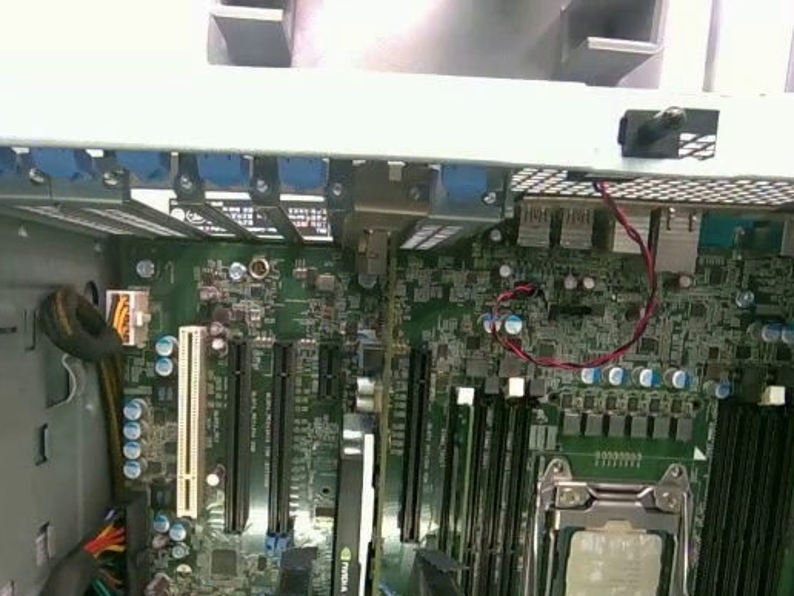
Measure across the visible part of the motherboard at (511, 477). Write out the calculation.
True size: about 30.4 cm
Endpoints: (139, 492), (791, 466)
Size in the image = sqrt((791 - 139)^2 + (492 - 466)^2) = 653 px
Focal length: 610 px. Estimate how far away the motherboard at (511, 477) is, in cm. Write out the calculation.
Depth = focal length * true size / size in the image = 610 * 30.4 / 653 = 28.4 cm
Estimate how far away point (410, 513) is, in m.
0.284
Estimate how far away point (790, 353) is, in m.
0.274
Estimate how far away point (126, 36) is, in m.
0.282
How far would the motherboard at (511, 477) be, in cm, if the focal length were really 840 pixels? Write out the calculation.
Depth = focal length * true size / size in the image = 840 * 30.4 / 653 = 39.1 cm
